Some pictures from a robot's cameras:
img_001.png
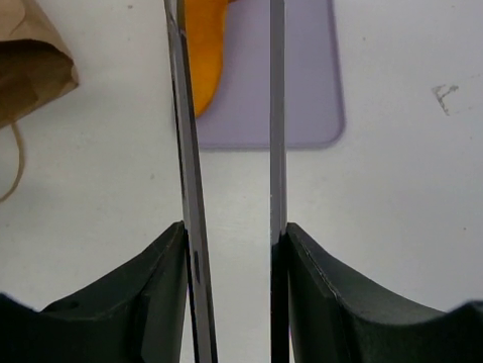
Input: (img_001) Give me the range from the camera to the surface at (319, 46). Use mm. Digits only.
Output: 535
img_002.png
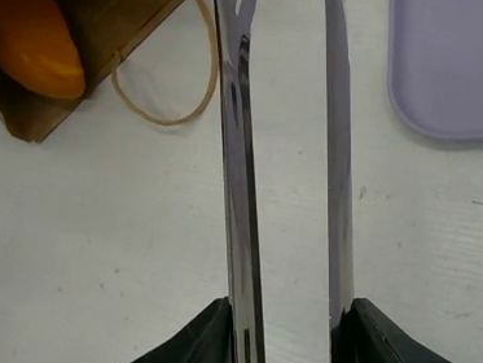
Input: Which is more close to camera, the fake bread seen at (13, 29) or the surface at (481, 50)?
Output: surface at (481, 50)
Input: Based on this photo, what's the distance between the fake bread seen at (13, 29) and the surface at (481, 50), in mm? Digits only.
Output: 298
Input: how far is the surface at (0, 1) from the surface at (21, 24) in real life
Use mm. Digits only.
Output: 22
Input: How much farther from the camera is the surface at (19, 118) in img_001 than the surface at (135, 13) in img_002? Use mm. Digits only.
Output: 92
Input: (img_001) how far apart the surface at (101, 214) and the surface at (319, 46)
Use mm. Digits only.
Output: 357
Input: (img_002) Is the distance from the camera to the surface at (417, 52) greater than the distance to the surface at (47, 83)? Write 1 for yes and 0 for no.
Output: 0
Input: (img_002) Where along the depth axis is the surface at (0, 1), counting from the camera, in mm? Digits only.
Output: 373
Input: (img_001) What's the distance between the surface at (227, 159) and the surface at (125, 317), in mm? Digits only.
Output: 430
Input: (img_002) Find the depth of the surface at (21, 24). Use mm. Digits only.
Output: 368
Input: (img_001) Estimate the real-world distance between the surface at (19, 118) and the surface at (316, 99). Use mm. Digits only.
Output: 371
